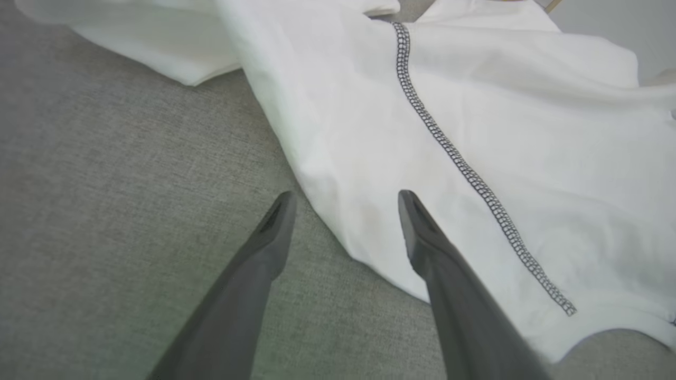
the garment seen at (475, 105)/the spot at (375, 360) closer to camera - The spot at (375, 360).
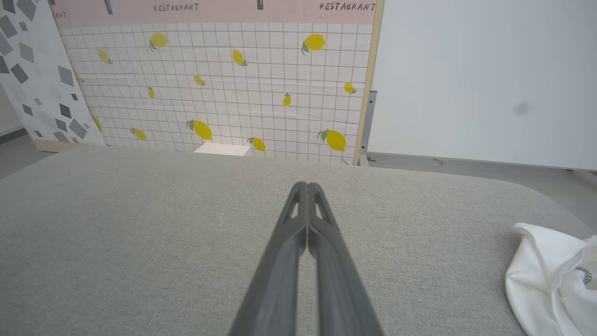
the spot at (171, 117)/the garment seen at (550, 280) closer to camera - The garment seen at (550, 280).
